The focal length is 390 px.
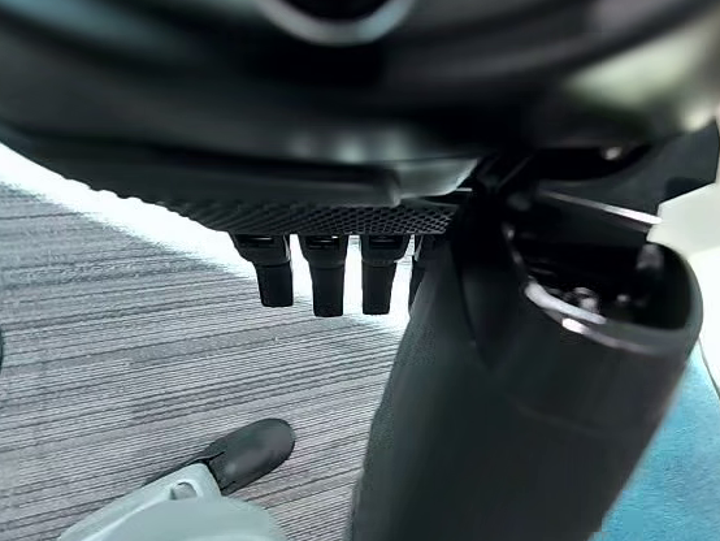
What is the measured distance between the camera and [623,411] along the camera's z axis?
0.058 meters

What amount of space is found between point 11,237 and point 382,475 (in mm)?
654

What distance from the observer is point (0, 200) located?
542 mm

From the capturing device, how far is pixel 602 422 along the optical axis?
0.059m

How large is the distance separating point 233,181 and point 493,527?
0.076 m

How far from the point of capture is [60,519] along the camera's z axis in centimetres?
49.3

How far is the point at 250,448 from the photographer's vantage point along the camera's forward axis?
0.512 m

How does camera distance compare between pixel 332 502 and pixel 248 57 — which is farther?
pixel 332 502

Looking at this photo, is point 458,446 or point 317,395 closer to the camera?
point 458,446

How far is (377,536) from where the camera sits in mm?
95

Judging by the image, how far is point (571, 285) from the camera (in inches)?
2.67

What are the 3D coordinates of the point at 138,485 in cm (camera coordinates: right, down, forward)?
(-28.7, 27.9, 51.5)

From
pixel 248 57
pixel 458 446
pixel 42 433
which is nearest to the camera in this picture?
pixel 248 57

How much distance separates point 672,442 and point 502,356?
462mm

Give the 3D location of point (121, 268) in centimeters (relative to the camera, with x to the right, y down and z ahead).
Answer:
(-33.0, -0.2, 55.6)

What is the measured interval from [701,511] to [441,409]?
476 mm

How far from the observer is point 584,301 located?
63 millimetres

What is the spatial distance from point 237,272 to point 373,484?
523mm

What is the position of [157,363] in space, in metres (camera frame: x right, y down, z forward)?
(-0.276, 0.127, 0.544)

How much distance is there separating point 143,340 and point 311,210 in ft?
1.800

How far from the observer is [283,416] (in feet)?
1.852

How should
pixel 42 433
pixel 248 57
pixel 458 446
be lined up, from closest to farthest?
pixel 248 57 → pixel 458 446 → pixel 42 433

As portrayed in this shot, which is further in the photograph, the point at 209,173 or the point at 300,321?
the point at 300,321
